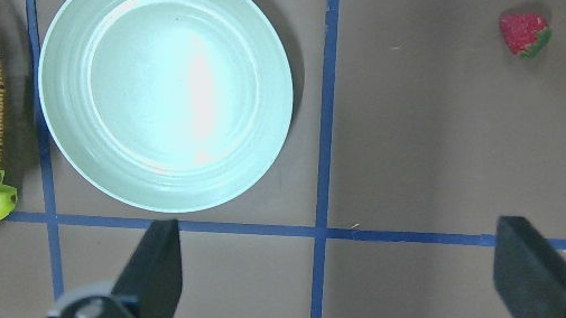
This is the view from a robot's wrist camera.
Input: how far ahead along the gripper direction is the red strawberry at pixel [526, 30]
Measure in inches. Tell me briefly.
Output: Still 9.1 inches.
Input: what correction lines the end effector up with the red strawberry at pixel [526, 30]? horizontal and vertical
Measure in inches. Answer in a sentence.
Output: Shift 5.7 inches to the right and 1.7 inches up.
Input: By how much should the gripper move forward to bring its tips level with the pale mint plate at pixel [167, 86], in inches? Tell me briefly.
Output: Something like 10.2 inches.
